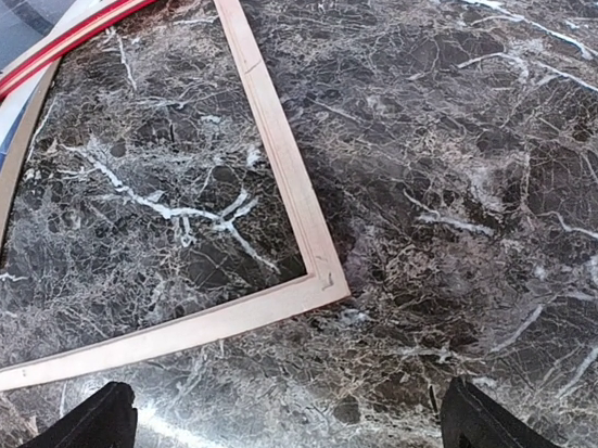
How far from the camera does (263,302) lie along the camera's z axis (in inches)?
8.11

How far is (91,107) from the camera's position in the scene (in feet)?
0.931

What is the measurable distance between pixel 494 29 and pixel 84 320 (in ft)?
1.249

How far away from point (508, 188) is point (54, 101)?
0.395 meters

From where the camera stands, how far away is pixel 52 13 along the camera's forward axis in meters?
0.345

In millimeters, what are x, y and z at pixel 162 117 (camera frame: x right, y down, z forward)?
(-105, -82, 264)

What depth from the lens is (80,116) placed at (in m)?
0.284

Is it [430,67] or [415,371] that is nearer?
[415,371]

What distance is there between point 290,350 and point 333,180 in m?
0.106

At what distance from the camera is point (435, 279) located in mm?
203

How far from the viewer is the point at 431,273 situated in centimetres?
20.4

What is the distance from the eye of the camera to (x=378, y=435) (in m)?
0.186

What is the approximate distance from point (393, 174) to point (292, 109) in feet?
0.268

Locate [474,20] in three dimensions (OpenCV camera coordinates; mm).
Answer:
(139, -159, 240)

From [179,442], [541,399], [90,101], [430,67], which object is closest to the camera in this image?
[541,399]

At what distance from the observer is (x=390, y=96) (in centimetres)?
23.5

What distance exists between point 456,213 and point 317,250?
0.087 metres

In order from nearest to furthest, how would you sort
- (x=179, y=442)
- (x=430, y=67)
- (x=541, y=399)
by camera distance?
(x=541, y=399) < (x=179, y=442) < (x=430, y=67)

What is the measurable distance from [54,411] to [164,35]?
331 mm

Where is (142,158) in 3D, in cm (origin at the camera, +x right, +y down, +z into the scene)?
(-11.6, -4.9, 25.8)

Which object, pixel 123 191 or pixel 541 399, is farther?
pixel 123 191

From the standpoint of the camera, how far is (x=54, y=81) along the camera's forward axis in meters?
0.307

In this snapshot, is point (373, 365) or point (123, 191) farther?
point (123, 191)
